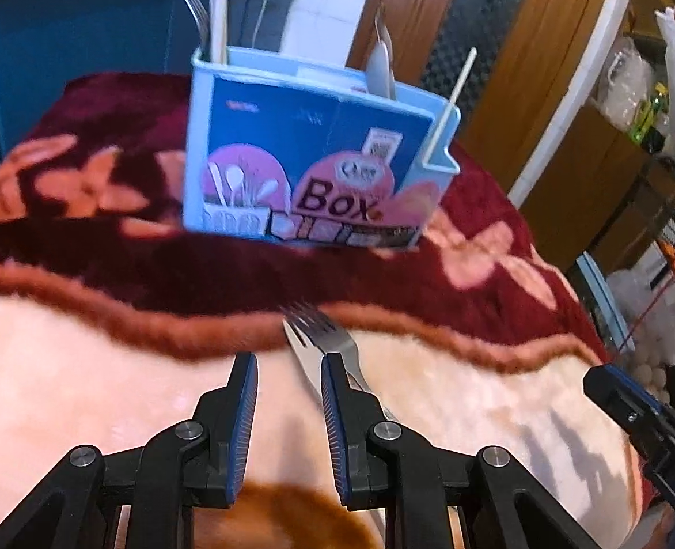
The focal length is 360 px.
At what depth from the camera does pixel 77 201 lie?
0.218 m

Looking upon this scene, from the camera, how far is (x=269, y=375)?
0.172m

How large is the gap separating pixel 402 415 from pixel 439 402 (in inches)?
1.10

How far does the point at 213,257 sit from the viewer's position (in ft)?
0.692

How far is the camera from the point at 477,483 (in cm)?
6.6

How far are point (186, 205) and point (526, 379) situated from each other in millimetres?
270

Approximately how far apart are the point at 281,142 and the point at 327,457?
0.163m

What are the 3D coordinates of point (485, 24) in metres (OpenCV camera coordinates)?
(0.602, -0.935, 1.022)

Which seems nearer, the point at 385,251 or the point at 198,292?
the point at 198,292

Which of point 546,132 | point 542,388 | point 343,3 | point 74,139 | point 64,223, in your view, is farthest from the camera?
point 546,132

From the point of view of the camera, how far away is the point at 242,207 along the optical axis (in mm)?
215

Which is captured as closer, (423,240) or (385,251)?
(385,251)

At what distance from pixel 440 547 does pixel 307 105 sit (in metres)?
0.182

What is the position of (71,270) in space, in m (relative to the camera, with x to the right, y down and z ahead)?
(-0.155, -0.002, 0.166)

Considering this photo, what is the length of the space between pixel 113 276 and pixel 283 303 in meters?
0.102

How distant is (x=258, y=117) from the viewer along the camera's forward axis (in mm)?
169

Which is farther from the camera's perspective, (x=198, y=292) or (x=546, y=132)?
(x=546, y=132)

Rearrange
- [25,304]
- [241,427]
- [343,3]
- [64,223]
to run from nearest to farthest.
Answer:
1. [241,427]
2. [25,304]
3. [64,223]
4. [343,3]

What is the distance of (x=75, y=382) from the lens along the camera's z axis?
0.130m

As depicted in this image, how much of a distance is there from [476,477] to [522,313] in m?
0.244

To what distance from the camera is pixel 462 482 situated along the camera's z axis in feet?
0.226

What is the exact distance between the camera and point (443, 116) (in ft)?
0.832

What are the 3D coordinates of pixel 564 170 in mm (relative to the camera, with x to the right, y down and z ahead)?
(837, -367, 1063)
